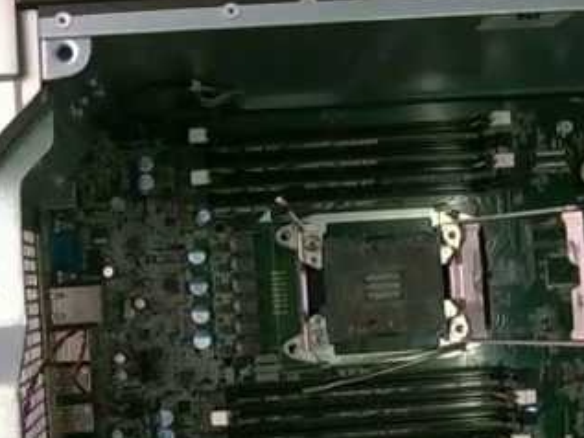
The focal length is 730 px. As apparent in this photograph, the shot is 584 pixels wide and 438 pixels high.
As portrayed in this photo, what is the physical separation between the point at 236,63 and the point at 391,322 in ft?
0.530

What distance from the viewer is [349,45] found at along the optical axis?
257 mm

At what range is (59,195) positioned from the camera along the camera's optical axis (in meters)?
0.345

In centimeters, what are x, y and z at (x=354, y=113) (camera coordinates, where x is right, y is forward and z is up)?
(3.0, 37.7, 5.3)

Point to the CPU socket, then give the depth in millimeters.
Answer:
(376, 284), 370 millimeters

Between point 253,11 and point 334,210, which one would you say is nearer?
point 253,11

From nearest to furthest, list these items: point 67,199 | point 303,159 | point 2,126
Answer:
1. point 2,126
2. point 67,199
3. point 303,159

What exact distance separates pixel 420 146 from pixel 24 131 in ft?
0.707

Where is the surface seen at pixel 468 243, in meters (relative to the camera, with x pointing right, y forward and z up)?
(0.086, 0.373, -0.013)

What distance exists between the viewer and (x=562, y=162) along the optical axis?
39.3 centimetres

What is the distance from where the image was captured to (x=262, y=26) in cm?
22.1

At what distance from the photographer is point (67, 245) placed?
1.135 feet

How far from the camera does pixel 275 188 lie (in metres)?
0.368

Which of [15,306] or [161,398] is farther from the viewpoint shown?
[161,398]

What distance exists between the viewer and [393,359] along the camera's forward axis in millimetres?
368

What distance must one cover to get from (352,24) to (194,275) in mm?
169

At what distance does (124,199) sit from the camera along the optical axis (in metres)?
0.357

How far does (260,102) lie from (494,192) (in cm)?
12.7
